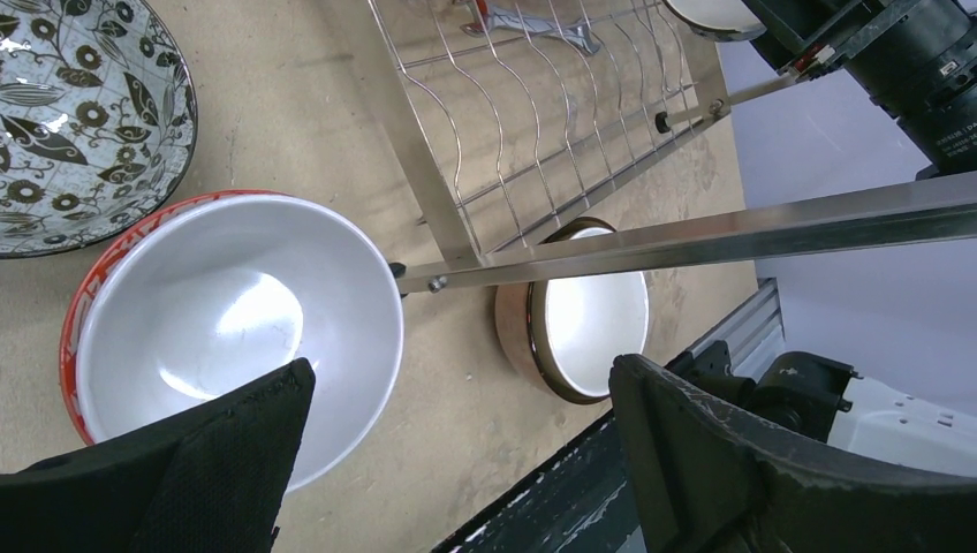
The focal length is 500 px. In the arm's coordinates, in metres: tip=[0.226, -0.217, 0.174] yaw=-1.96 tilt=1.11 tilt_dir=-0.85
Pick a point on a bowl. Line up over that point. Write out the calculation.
Bowl: pixel (252, 287)
Going straight down, the gripper lands at: (332, 353)
Offset right in the picture ≈ -0.032 m
Offset up in the picture ≈ 0.029 m
Picture right, in the arm's axes = (cos(yaw), sin(yaw)) = (cos(-1.96), sin(-1.96)) = (-0.379, -0.925)
Picture up, in the arm's axes = (-sin(yaw), cos(yaw)) = (0.925, -0.379)
Move = offset right × picture right + offset up × picture up = -0.032 × (-0.379, -0.925) + 0.029 × (0.925, -0.379) = (0.039, 0.019) m
New position = tip + move = (0.226, -0.217) + (0.039, 0.019) = (0.265, -0.198) m
Distance to move = √(0.039² + 0.019²) = 0.043 m
Lined up before moving (within 0.02 m)? 0.043 ≥ 0.02, so no
